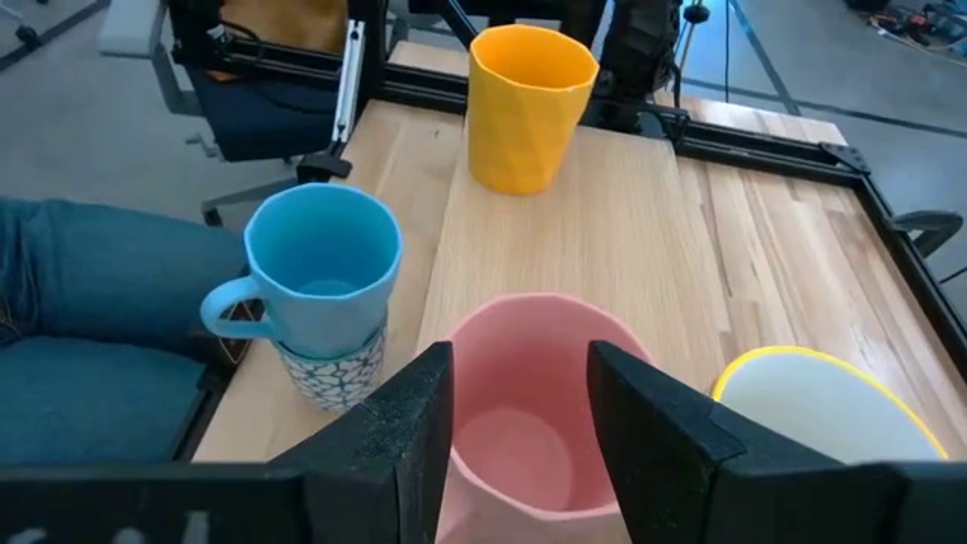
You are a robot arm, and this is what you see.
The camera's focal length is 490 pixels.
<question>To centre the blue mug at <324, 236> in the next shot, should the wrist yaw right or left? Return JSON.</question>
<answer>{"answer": "left"}</answer>
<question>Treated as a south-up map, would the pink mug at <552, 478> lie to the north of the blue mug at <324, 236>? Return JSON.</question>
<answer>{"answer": "yes"}</answer>
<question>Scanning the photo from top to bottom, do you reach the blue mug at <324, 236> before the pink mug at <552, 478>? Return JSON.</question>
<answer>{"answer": "yes"}</answer>
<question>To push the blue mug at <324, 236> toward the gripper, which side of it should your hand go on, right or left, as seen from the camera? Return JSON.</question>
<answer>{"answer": "left"}</answer>
